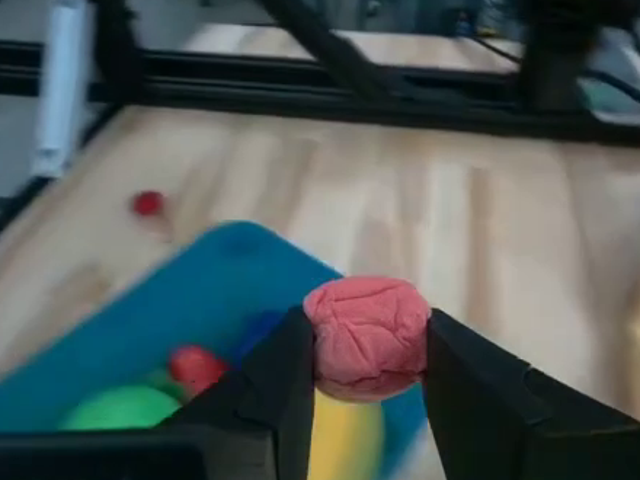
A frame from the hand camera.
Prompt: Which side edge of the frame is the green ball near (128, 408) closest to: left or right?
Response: left

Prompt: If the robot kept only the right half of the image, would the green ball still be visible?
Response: no

